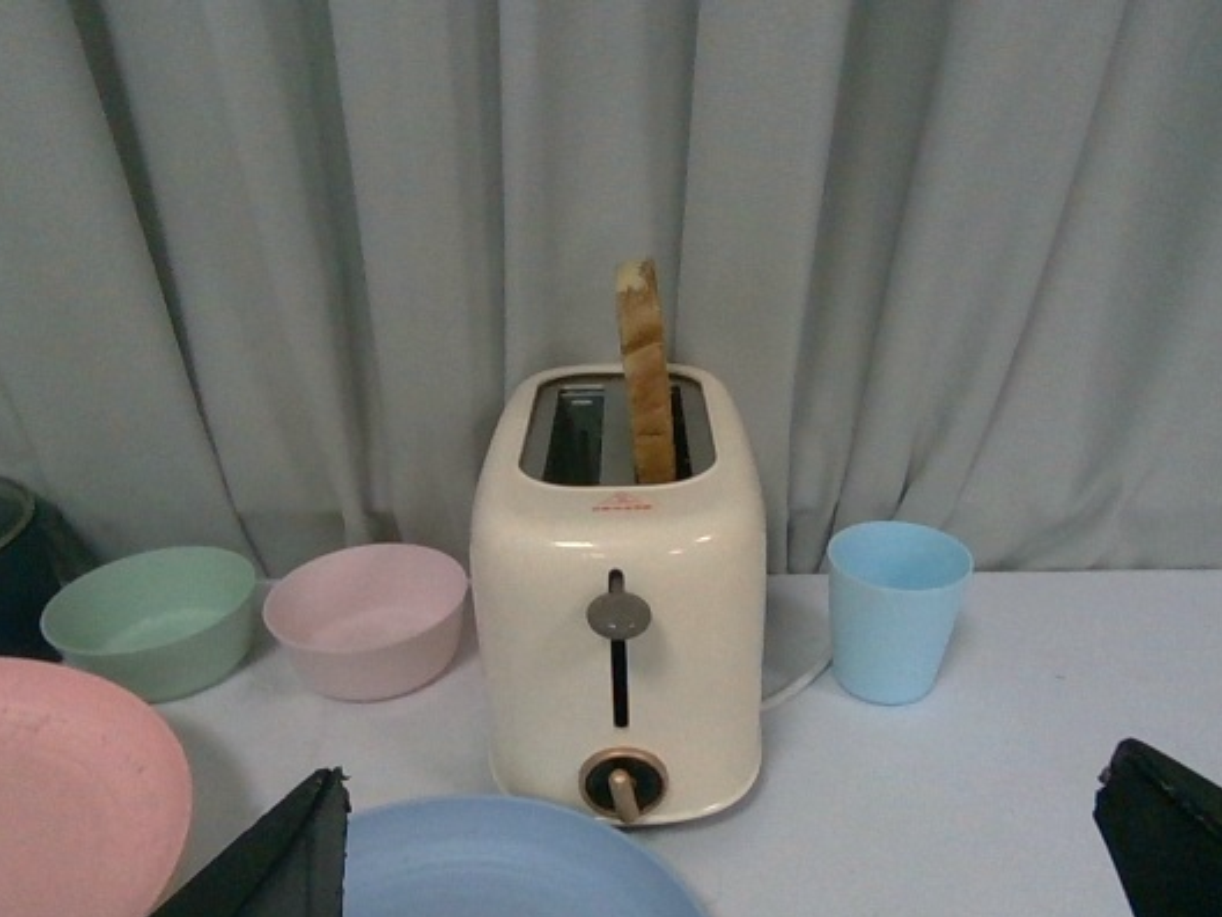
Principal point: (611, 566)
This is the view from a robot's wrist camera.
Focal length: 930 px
Operator: From the gripper camera's point of view, where exactly is the toaster? Please answer with x, y, z in inches using the axes x right, y down, z forward.
Robot: [0.1, 0.4, 14.0]
